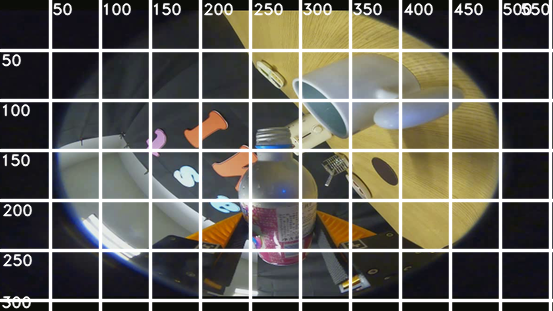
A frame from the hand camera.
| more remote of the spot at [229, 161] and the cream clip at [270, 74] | The spot at [229, 161] |
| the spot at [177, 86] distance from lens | 59.9 cm |
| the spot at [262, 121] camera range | 66.5 cm |
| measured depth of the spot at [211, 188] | 83.7 cm |
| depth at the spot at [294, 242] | 10.1 cm |
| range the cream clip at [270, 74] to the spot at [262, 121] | 31.3 cm |
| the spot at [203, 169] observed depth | 78.3 cm |
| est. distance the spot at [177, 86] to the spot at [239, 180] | 76.0 cm |
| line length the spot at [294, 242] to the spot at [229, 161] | 68.0 cm |
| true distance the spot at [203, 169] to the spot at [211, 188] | 15.2 cm |
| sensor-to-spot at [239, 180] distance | 79.3 cm |
